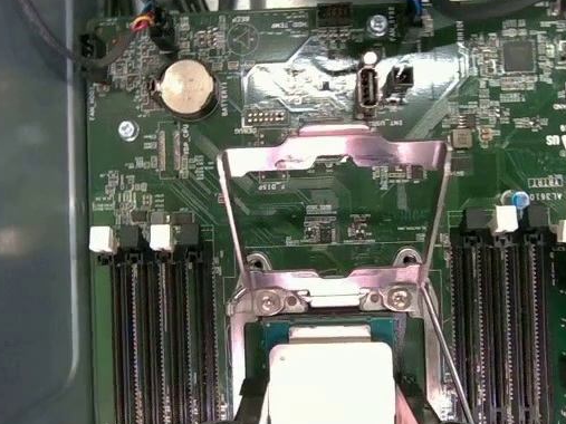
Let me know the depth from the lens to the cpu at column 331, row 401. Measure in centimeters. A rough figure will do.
About 15cm.
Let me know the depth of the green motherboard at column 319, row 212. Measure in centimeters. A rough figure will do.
About 16cm.
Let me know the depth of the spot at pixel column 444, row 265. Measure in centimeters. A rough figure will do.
About 16cm.
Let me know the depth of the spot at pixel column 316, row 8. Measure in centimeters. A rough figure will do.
About 16cm.
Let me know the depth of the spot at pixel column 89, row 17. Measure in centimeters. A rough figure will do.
About 18cm.
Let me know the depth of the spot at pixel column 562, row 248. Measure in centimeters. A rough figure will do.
About 14cm.
